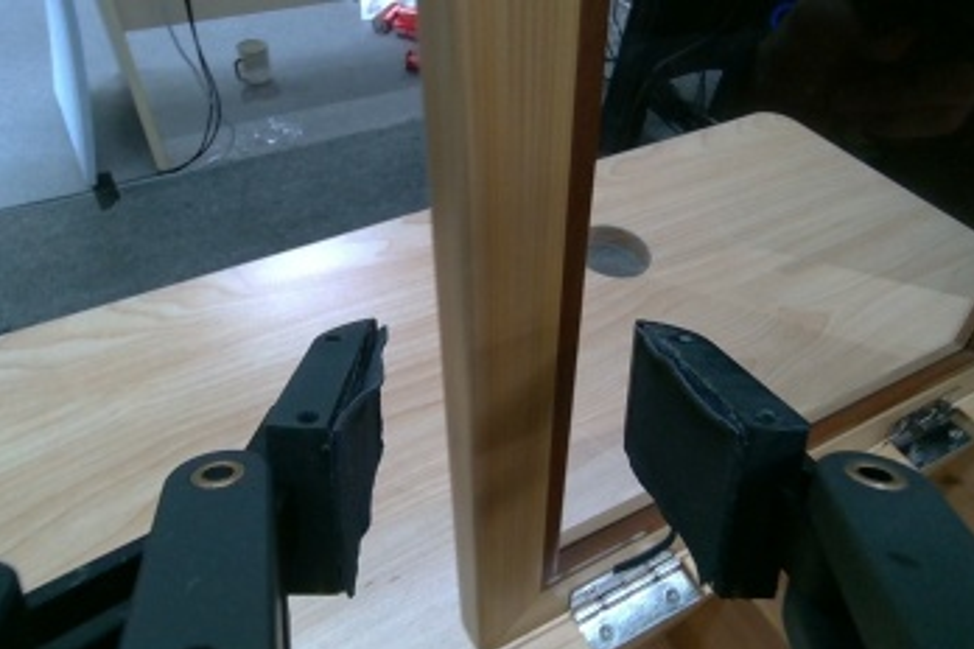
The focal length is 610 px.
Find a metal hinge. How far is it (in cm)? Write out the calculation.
Pixel: (633, 597)
Endpoints: (620, 570), (648, 628)
Apparent size = √((648 − 620)² + (628 − 570)²) = 64 px
Actual size ≈ 1.7 cm
Distance = focal length × actual size / apparent size = 610 × 1.7 / 64 = 16.2 cm
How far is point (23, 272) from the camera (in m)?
1.227
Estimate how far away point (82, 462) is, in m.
0.269
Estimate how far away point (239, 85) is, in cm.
177.3
